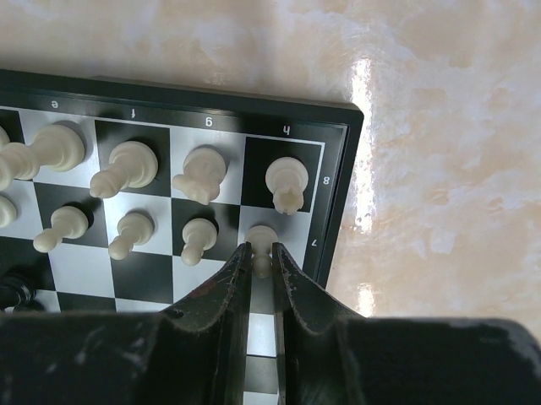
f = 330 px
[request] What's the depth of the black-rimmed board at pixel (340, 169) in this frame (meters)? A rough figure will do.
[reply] About 0.14 meters
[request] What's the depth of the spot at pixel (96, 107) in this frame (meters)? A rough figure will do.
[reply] About 0.13 meters
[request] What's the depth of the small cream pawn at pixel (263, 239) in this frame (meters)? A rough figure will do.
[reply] About 0.15 meters
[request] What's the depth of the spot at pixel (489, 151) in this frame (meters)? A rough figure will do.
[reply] About 0.15 meters
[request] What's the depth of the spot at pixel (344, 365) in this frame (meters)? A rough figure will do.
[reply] About 0.04 meters
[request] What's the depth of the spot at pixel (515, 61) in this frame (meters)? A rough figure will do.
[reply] About 0.14 meters
